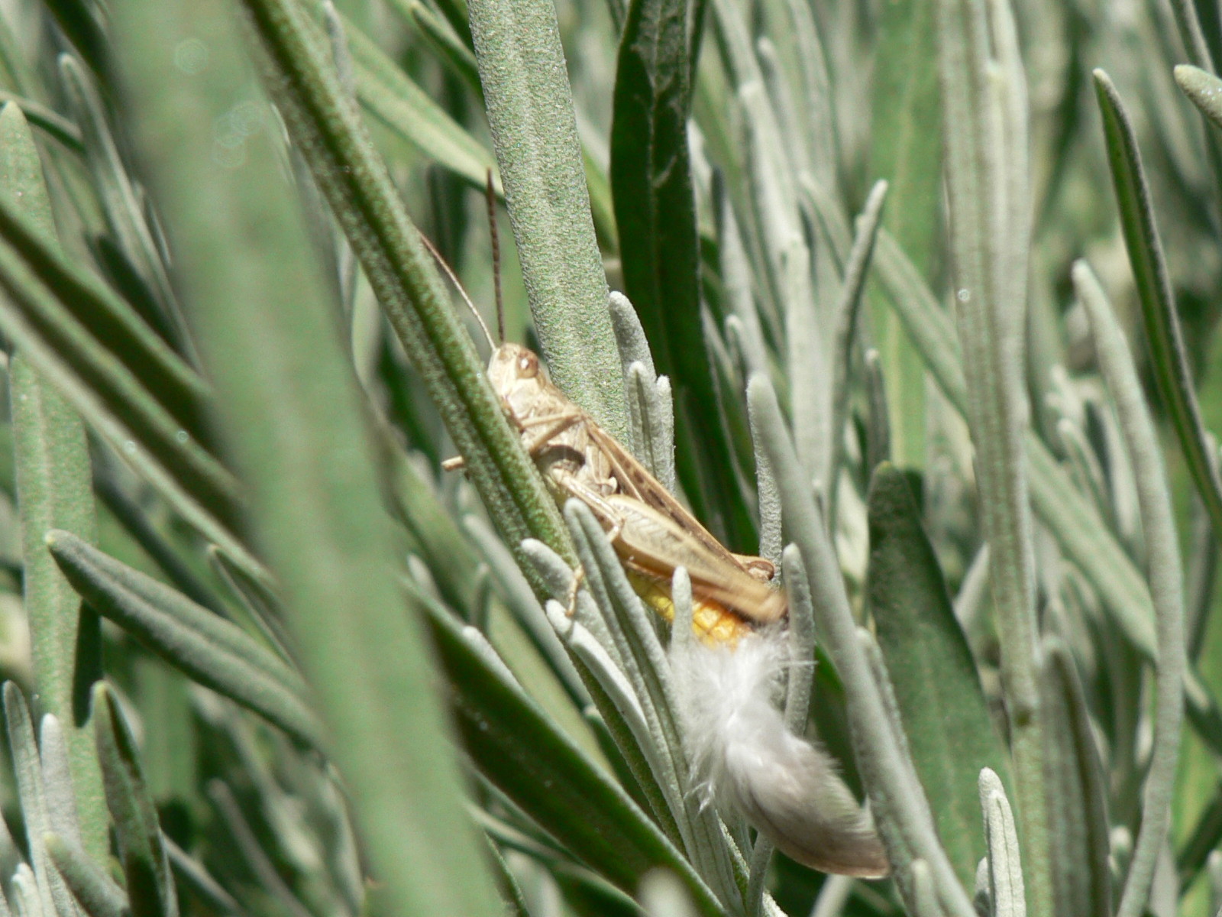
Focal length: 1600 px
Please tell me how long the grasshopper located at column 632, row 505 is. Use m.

I'd say 0.021 m.

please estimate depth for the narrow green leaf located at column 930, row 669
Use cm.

Roughly 8.0 cm from the viewpoint.

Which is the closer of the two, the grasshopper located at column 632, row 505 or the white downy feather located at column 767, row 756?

The white downy feather.

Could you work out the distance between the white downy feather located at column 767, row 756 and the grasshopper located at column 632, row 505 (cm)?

roughly 2.5 cm

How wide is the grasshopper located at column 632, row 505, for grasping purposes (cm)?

That'd be about 0.4 cm.

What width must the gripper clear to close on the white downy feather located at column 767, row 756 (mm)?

That'd be about 5 mm.

